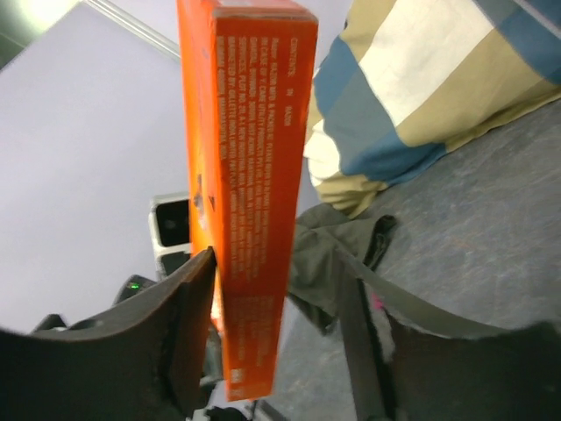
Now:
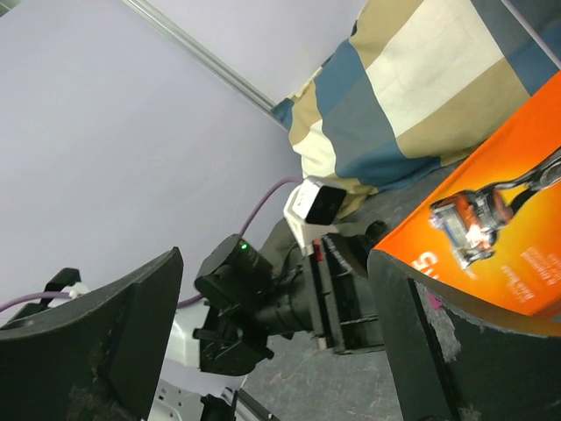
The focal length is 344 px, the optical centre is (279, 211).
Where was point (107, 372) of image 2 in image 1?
on the gripper
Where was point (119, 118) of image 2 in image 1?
[129, 139]
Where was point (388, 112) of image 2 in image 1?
[385, 102]
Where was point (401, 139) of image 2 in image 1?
[401, 128]
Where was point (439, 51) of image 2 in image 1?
[428, 32]
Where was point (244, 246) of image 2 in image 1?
moved
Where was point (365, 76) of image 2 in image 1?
[359, 69]
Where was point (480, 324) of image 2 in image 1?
on the gripper
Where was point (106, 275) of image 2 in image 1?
hidden
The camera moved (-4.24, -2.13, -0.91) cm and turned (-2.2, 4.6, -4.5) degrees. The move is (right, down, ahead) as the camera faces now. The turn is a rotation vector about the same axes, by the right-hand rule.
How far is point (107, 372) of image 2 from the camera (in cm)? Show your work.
Same point in image 1: it moves with the camera, so can't triangulate
Estimated depth ≈ 8.5 cm
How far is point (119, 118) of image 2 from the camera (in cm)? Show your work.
Same point in image 1: (129, 139)
Lens distortion: small
Without the rotation = (129, 139) rotated by (2.2, -4.6, 4.5) degrees = (100, 109)
Shift in x = 100 - 119 = -19 px
Pixels from centre = 100 - 279 = -179 px
Depth = (focal length · move right - pixels from centre · move ahead) / shift = (344 · (-4.24) - (-179) · (-0.91)) / (-19) = (-1458.56 - 162.89) / (-19) = -1621.45 / (-19) = 85.3 cm
